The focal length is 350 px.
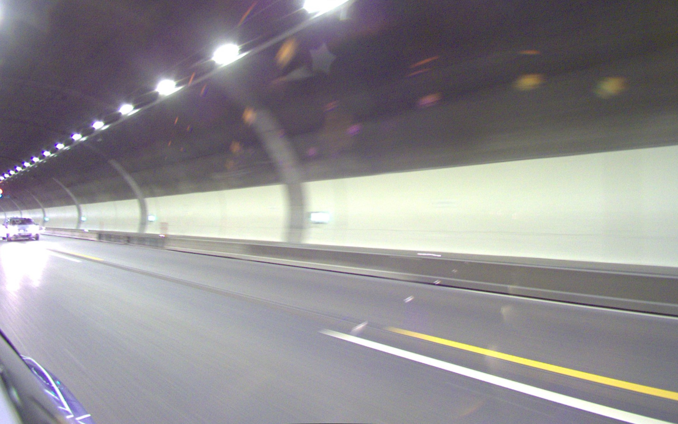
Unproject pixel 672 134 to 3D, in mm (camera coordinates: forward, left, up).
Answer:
(8658, -8314, 1833)

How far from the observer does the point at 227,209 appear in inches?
881

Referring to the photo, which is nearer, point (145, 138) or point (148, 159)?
point (145, 138)

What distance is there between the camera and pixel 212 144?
65.1 feet

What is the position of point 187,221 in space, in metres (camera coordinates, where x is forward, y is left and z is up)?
(25.76, 10.71, -0.72)

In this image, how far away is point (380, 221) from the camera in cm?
1464

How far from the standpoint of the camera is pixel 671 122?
28.2ft

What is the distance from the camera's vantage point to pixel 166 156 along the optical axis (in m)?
23.9

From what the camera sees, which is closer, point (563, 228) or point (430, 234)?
point (563, 228)

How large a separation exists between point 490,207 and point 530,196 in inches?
48.1

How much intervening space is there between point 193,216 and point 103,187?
1655 cm

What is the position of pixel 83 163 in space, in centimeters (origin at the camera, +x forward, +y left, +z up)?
(3270, 2321, 425)

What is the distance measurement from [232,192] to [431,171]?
13103 millimetres

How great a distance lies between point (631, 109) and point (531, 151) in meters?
2.47

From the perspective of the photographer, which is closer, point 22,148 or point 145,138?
point 145,138

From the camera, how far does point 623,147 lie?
9.33 metres

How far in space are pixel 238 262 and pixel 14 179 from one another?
59.3 meters

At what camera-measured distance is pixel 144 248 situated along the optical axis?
1635cm

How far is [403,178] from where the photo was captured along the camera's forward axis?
13797 mm

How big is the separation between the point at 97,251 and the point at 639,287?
57.8 ft

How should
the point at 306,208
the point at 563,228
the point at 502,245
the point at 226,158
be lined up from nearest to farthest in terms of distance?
the point at 563,228
the point at 502,245
the point at 306,208
the point at 226,158

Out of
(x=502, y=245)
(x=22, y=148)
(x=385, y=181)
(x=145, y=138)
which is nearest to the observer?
(x=502, y=245)

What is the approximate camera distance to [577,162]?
10.0 meters
